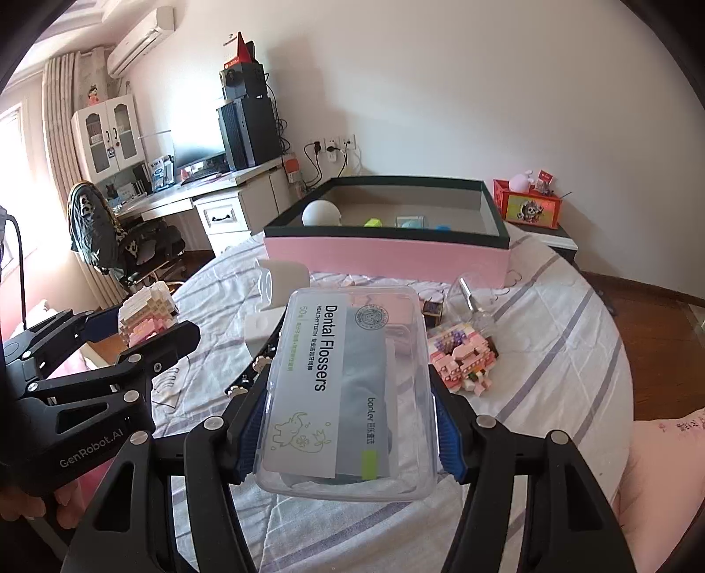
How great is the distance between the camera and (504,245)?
0.23 metres

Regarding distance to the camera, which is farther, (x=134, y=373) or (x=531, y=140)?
(x=531, y=140)

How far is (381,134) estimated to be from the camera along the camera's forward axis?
1.20 m

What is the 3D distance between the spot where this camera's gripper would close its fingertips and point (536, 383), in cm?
14.7

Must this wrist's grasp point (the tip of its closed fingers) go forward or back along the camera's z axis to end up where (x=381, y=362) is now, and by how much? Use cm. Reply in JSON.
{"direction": "back", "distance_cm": 3.1}

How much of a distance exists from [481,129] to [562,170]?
503mm

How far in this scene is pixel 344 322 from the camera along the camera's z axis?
0.11m

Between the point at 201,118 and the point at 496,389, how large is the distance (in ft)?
6.03

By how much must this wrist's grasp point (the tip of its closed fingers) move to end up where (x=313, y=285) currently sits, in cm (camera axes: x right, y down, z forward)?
(-3.9, -5.5, 17.4)

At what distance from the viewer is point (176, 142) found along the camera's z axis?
4.299 feet

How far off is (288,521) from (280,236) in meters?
0.29

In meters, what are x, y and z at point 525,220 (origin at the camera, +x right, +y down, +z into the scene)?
(0.841, -0.388, 1.046)

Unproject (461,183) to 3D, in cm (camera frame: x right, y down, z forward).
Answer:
(19.5, -20.3, 40.4)

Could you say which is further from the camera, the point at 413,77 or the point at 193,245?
the point at 193,245

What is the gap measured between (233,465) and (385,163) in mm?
1480

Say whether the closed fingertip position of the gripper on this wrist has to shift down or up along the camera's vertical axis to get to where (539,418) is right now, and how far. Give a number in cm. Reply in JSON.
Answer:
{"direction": "down", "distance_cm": 4.3}

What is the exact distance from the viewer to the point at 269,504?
0.12m

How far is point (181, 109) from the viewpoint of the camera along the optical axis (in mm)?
1312

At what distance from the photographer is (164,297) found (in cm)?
13.7

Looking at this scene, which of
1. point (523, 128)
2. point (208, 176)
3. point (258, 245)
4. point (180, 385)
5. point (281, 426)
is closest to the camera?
point (281, 426)

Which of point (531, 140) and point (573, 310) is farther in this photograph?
point (531, 140)

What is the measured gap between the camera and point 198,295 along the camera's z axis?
1.029ft

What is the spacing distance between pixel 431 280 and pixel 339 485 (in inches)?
9.57

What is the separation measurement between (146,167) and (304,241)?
2.44 metres

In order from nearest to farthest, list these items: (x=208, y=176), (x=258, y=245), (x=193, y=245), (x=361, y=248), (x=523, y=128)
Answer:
(x=361, y=248) → (x=258, y=245) → (x=523, y=128) → (x=208, y=176) → (x=193, y=245)

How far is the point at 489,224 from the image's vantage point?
328mm

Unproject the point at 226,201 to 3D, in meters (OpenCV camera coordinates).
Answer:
(-0.539, -0.445, 1.064)
